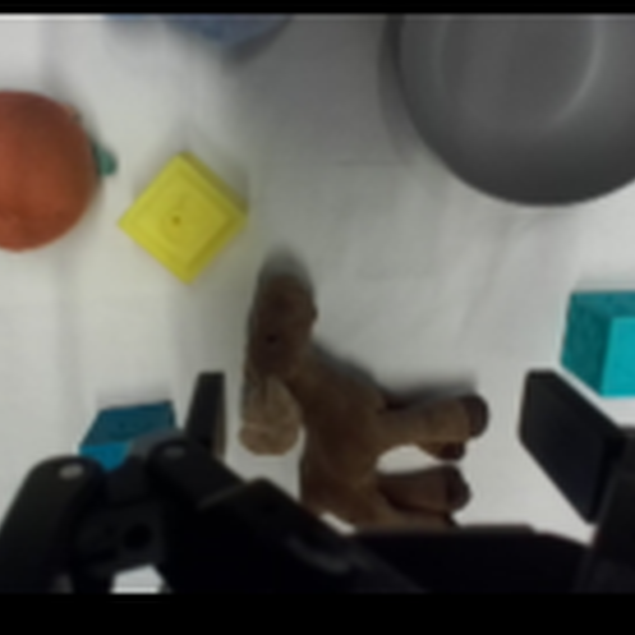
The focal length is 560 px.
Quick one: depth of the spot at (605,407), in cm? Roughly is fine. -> ~45 cm
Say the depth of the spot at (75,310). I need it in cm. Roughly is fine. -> ~39 cm
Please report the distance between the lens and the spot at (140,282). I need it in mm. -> ~385 mm
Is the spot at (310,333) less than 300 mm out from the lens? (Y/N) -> N
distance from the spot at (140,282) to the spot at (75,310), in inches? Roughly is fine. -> ~2 in
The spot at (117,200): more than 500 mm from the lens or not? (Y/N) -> N
